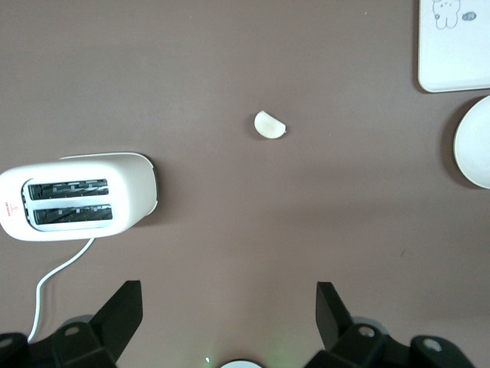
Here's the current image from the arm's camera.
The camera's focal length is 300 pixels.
End to end, the bun spans about 65 mm.
The bun is approximately 44 mm in width.
Of the toaster and the bun, the one with the larger depth is the bun.
